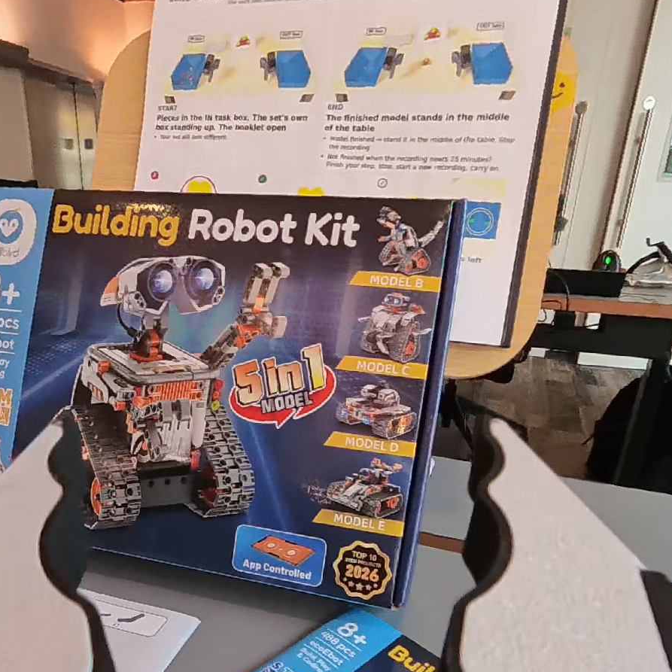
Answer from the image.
How far does the camera sit from the spot at (211,360)?
a) 16.3cm b) 35.3cm
Answer:
b)
How far does the camera sit from the spot at (32,471)?
a) 5.7cm b) 10.2cm
Answer:
b)
How far does the camera sit from the spot at (27,205)?
a) 40.6cm b) 27.5cm
Answer:
a)
How far does the camera sit from the spot at (212,389)?
a) 7.3cm b) 76.0cm c) 16.0cm d) 34.9cm
Answer:
d)
How far does the camera sit from the spot at (80,232)?
a) 73.5cm b) 39.2cm c) 137.8cm
Answer:
b)
How far does the camera sit from the spot at (541,22)?
a) 25.5cm b) 43.2cm c) 73.2cm
Answer:
b)
What's the distance to the spot at (488,8) from the camera position?
a) 223.2cm b) 44.3cm c) 130.2cm d) 75.9cm
Answer:
b)
If I drew a straight line from the spot at (211,360) to the spot at (27,205), how long would it be?
a) 8.4cm b) 17.0cm
Answer:
b)
